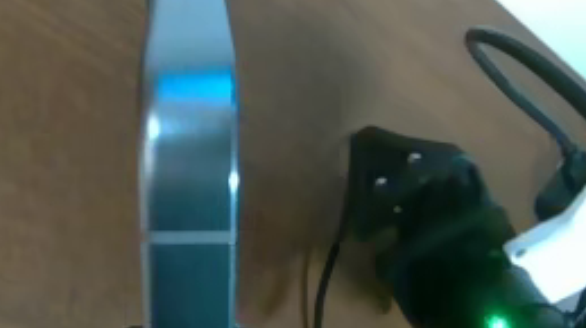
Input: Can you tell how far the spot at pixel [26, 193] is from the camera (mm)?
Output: The spot at pixel [26, 193] sits about 316 millimetres away.
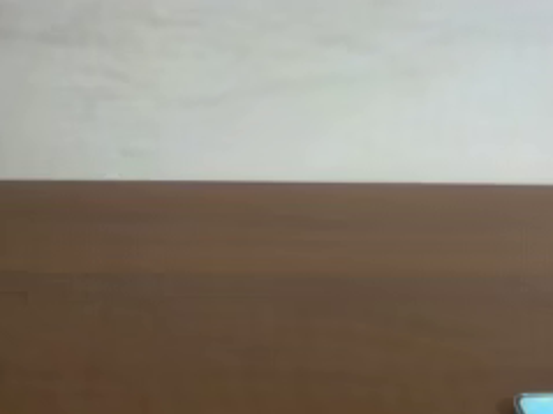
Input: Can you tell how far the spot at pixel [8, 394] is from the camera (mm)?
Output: The spot at pixel [8, 394] sits about 364 millimetres away.
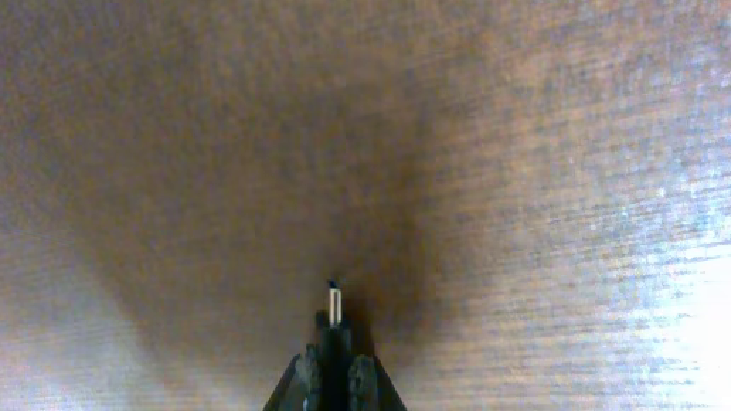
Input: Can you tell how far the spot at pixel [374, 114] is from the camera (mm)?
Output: The spot at pixel [374, 114] sits about 82 millimetres away.
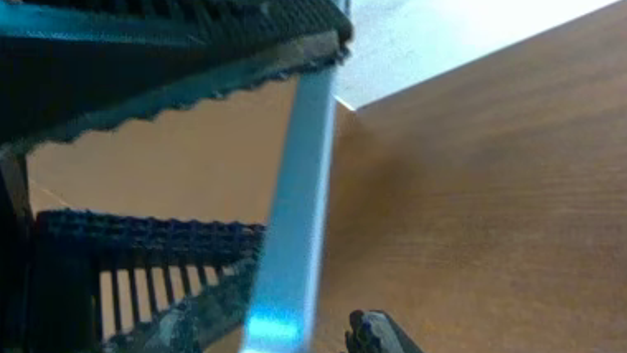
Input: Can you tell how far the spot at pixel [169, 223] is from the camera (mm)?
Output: The spot at pixel [169, 223] sits about 160 millimetres away.
